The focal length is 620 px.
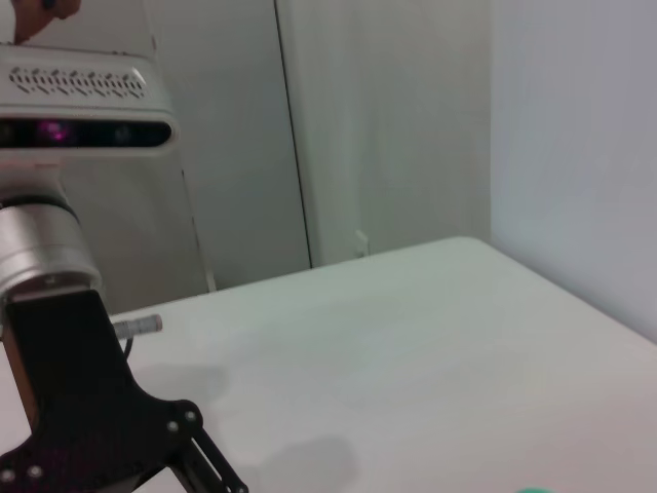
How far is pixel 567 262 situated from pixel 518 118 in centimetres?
16.4

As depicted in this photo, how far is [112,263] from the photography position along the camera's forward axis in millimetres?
2071

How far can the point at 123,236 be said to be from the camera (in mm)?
2064

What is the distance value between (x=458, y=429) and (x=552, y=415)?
7.3cm

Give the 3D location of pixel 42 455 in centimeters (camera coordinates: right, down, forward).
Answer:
(-12.3, 8.7, 26.4)

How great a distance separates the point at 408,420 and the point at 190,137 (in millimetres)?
1718

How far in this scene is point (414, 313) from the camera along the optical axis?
2.081 feet

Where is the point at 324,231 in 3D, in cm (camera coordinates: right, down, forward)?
(-3.4, -5.4, 202.5)

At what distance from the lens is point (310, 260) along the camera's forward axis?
2.307 meters

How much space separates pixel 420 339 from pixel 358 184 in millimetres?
1038

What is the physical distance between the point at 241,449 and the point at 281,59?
174.9cm

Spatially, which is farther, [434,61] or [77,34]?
[77,34]

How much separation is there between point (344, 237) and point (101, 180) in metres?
0.804

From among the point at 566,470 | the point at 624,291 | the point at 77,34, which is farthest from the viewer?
the point at 77,34

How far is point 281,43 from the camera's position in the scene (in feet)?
6.630

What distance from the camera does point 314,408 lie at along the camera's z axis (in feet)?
1.664

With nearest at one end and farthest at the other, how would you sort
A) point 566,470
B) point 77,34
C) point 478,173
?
point 566,470 → point 478,173 → point 77,34

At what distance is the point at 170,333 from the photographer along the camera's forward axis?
63.8cm

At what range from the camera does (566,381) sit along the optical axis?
51.4 centimetres

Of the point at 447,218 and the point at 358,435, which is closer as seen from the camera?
the point at 358,435

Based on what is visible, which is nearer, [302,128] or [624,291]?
[624,291]

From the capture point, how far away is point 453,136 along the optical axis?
106.3 centimetres

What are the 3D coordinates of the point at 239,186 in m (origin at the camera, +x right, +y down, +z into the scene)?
(-0.329, -0.213, 2.137)
